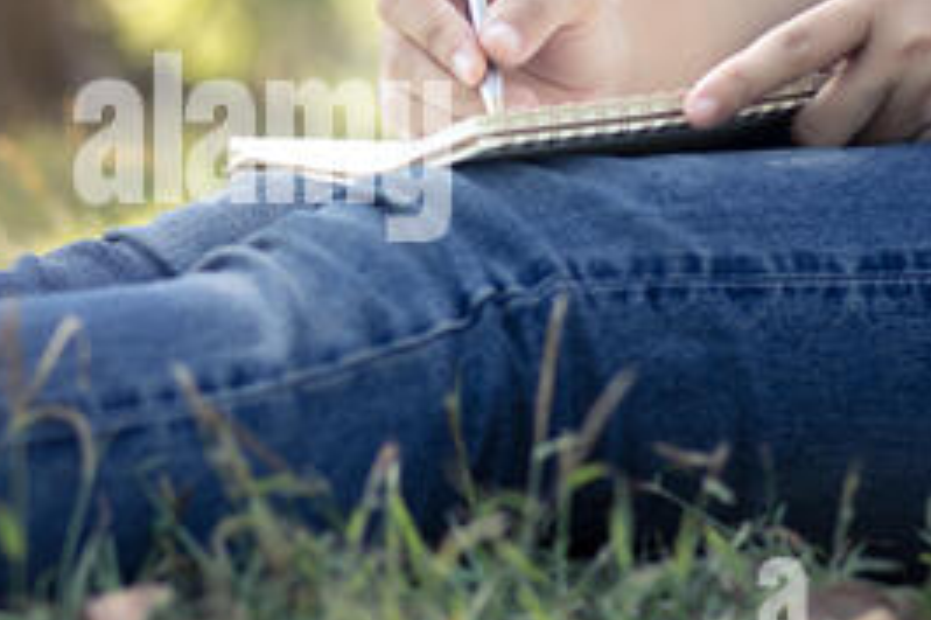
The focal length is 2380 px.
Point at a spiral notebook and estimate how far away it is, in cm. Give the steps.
Location: (530, 138)
Endpoints: (229, 166), (824, 82)
Span in pixels = sqrt((824 - 229)^2 + (166 - 82)^2) = 601 px
Physical span: about 25.4 cm
Distance = focal length * physical span / span in pixels = 2380 * 25.4 / 601 = 100.6 cm
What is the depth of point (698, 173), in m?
0.988
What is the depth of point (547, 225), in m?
0.954
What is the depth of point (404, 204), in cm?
96.0
